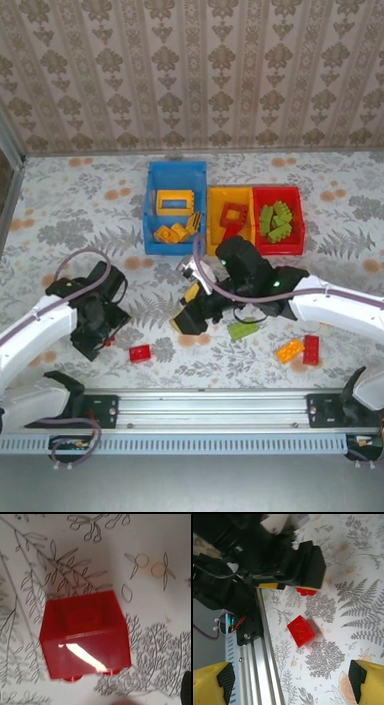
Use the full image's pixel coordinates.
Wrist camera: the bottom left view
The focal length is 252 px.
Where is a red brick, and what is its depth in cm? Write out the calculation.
Location: (84, 635)
Edges: (40, 644), (127, 629)
Size in pixels = sqrt((127 - 40)**2 + (644 - 629)**2) = 88 px
True size ~ 3.1 cm
Distance from the camera = focal length * true size / size in pixels = 252 * 3.1 / 88 = 8.9 cm
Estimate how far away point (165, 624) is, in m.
0.12
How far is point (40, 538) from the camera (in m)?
0.10
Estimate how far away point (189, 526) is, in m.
0.11
